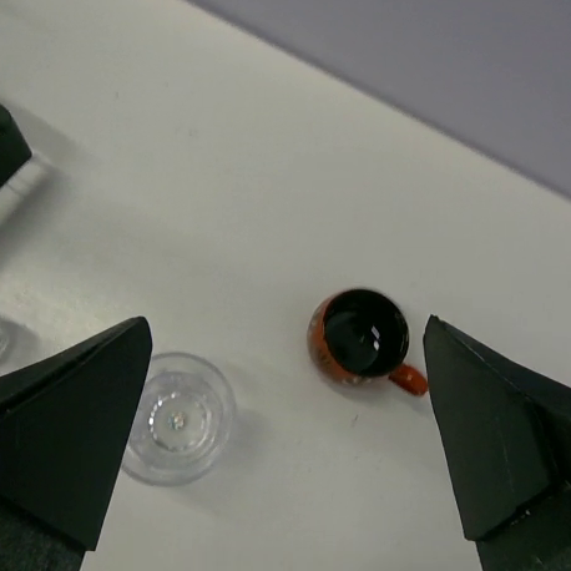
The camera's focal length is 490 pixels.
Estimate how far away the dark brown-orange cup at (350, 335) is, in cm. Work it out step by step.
Physical span: about 8.2 cm
Edges: (308, 328), (408, 345)
Span in the image = sqrt((408 - 308)^2 + (345 - 328)^2) = 101 px
Distance from the camera = focal length * physical span / span in the image = 490 * 8.2 / 101 = 39.8 cm
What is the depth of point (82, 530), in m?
0.10
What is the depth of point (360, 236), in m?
0.48
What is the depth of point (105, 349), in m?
0.12
